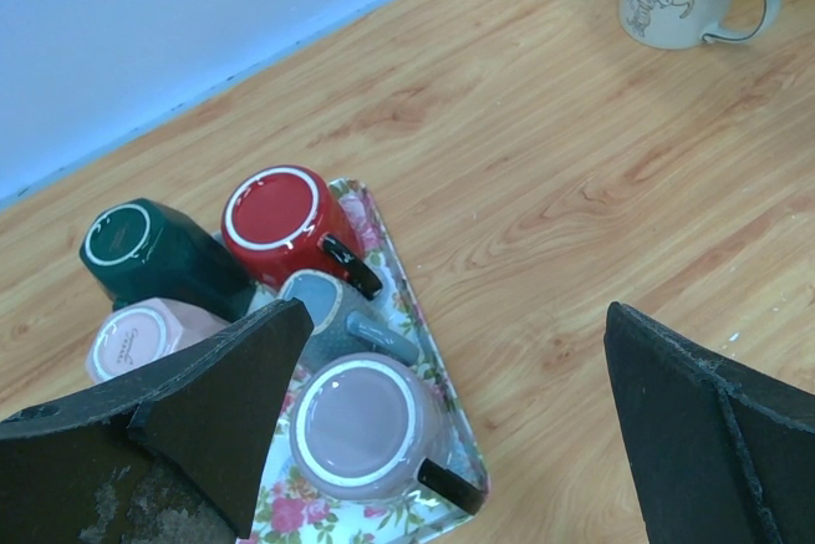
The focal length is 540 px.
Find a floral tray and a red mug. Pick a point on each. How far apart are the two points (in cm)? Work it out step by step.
Floral tray: at (299, 515), depth ≈ 36.7 cm
Red mug: at (288, 233), depth ≈ 37.1 cm
Gap in the image plane ≈ 19.4 cm
Depth gap = 37.1 - 36.7 = 0.4 cm
Distance = √(gap in the image plane² + depth gap²) = √(19.4² + 0.4²) = 19.4 cm
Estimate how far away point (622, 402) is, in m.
0.133
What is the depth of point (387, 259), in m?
0.449
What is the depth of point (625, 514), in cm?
34.3
